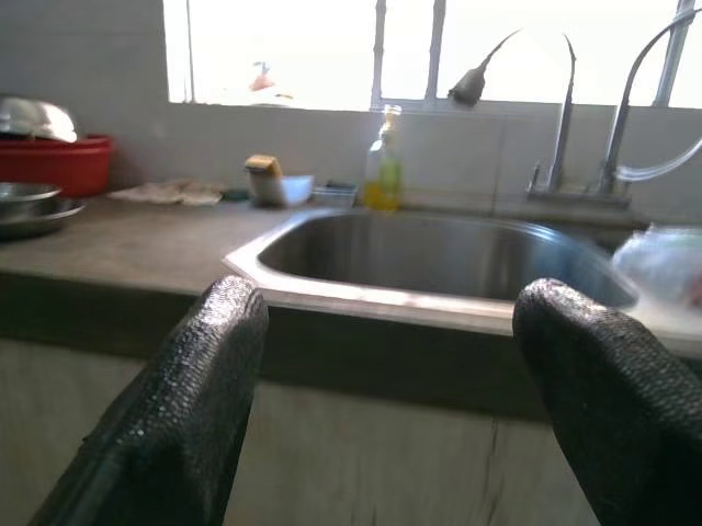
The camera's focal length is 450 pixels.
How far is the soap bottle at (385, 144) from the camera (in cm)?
83.1
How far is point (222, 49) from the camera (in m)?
1.02
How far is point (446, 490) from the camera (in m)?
0.43
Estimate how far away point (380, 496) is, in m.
0.45
